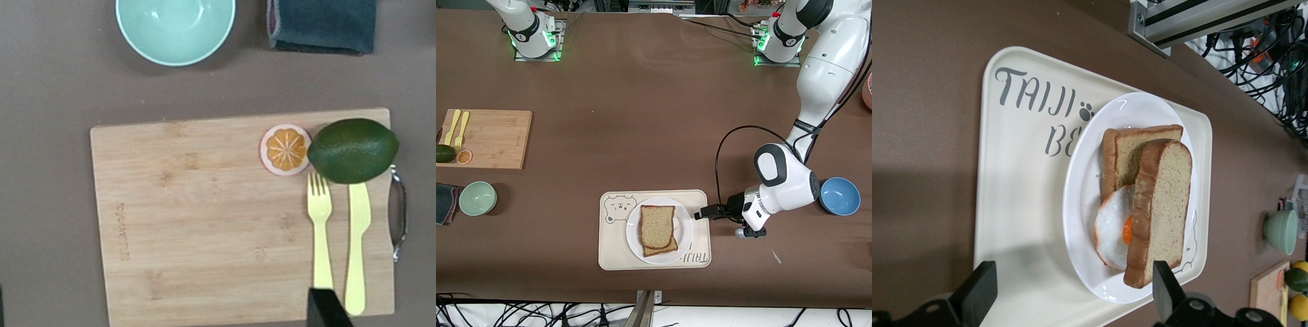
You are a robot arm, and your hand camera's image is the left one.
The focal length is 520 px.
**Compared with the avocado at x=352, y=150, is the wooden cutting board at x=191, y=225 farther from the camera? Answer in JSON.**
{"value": true}

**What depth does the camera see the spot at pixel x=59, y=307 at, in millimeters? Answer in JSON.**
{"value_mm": 625}

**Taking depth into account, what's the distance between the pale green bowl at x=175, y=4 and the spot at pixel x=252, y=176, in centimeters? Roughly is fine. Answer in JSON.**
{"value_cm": 21}

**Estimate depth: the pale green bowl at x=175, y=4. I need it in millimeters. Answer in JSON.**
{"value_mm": 540}

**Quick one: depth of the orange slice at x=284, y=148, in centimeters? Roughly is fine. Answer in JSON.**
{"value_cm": 57}

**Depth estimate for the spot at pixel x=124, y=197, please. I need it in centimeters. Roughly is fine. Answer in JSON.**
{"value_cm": 58}

